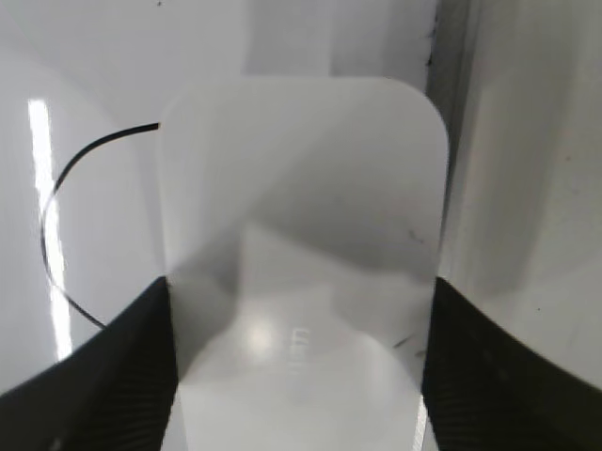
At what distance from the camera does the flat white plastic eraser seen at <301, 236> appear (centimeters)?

10.0 centimetres

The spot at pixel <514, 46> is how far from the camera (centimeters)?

15.3 centimetres

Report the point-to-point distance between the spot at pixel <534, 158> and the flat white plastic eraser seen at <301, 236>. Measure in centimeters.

10.5 centimetres

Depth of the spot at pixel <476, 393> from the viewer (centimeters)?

8.2 centimetres

